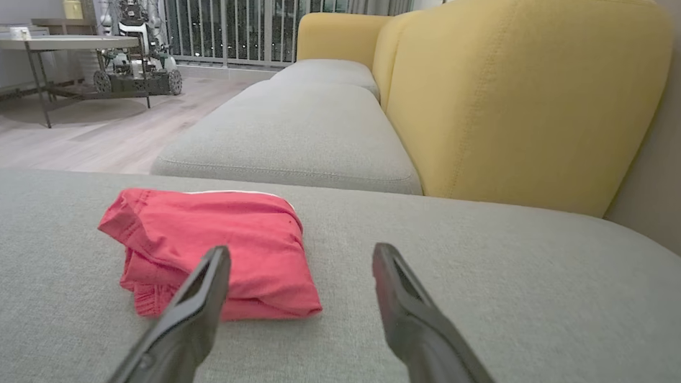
Straight-line distance, the folded garment at (209, 224) to point (448, 289): 21 cm.
Judging by eye, point (50, 375) is 20 cm from the camera.
Point (612, 372) lies at roughly 27 cm from the camera.
The folded garment at (209, 224) lies at roughly 27 cm from the camera.
In this image, the depth of point (104, 86) is roughly 255 cm.
